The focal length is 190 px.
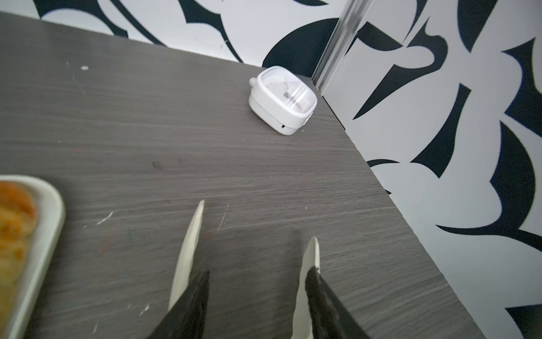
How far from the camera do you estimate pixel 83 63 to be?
0.820ft

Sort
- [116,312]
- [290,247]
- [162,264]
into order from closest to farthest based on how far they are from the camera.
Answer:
[116,312] < [162,264] < [290,247]

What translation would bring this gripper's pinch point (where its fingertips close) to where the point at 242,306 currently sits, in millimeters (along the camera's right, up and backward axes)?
(-11, -43, -46)

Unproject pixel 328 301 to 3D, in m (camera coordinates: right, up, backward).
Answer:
(0.026, -0.045, -0.070)

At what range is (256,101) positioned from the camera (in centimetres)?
27.0

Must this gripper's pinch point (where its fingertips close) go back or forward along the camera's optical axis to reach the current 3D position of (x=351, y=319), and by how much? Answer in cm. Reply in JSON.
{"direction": "back", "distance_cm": 3.1}

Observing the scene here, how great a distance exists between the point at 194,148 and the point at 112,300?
14.0 cm

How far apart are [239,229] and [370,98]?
359mm

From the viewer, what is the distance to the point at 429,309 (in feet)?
0.603

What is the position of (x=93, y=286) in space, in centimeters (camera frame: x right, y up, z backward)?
(-10.7, -7.0, -12.3)

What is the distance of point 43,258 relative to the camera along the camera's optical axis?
11.4 cm

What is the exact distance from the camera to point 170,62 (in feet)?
1.023

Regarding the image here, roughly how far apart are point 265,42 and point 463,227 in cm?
44.4

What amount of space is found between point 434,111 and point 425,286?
0.225m

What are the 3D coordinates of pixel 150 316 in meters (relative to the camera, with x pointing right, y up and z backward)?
(-0.069, -0.088, -0.122)

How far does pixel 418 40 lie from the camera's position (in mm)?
295

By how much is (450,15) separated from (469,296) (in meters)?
0.349

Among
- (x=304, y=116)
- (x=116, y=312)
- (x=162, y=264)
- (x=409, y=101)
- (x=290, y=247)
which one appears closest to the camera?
(x=116, y=312)

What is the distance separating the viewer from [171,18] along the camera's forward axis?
0.342 m

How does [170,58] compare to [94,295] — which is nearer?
[94,295]

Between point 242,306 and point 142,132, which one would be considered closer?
point 242,306

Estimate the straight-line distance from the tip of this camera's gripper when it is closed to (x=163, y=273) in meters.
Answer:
0.083

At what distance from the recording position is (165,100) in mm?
251

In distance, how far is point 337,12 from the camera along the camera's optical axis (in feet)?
1.305

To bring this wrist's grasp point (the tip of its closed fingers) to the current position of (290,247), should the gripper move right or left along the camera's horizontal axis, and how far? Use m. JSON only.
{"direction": "right", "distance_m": 0.031}

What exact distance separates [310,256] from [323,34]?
1.486ft

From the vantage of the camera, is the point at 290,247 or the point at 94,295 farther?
the point at 290,247
